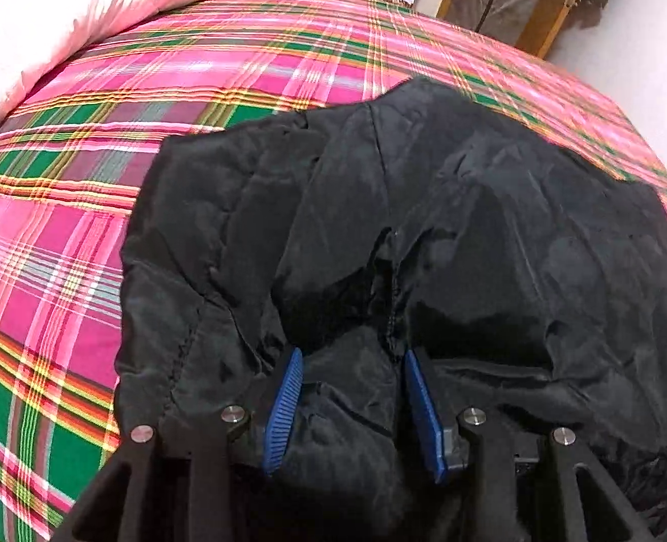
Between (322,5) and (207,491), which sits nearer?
(207,491)

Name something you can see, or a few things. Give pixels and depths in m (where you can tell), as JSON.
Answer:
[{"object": "white duvet", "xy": [77, 1]}, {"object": "large black padded jacket", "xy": [457, 229], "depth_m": 0.113}]

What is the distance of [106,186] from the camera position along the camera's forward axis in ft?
0.591

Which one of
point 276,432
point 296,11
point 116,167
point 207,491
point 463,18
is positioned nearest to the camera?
point 207,491

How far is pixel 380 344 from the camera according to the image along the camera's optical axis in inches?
4.47

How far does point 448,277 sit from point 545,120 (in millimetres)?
492

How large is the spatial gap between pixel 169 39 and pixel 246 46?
0.502 feet

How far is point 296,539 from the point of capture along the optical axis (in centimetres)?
7.4

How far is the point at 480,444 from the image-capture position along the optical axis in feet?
0.193

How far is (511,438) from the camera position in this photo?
5.9 centimetres

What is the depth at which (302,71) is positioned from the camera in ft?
0.972

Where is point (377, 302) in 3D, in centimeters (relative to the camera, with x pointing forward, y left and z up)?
(11.4, -1.6, -1.2)

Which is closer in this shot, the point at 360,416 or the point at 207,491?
the point at 207,491

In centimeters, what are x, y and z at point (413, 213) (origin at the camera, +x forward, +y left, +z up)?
(11.3, -3.0, 2.2)

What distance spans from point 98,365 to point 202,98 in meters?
0.243

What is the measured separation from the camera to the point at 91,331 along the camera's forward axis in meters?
0.131

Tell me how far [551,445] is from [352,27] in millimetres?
637

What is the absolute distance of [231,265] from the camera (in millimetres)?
124
